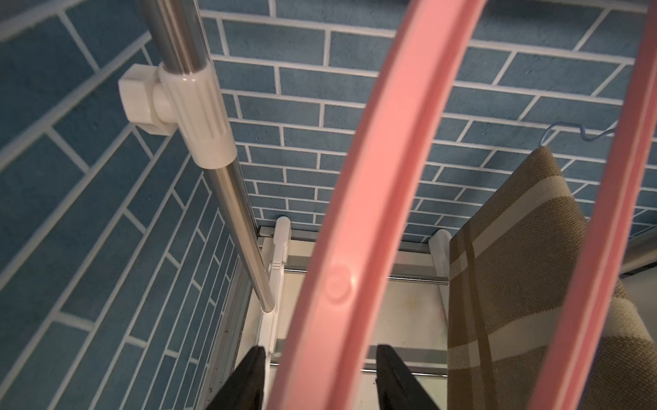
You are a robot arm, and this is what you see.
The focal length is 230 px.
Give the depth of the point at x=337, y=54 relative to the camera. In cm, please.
28.5
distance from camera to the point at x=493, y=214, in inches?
13.4
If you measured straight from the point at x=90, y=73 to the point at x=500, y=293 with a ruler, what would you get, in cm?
47.1
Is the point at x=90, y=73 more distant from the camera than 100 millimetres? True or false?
true
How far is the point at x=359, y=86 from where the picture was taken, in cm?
31.1
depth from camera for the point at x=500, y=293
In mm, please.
294
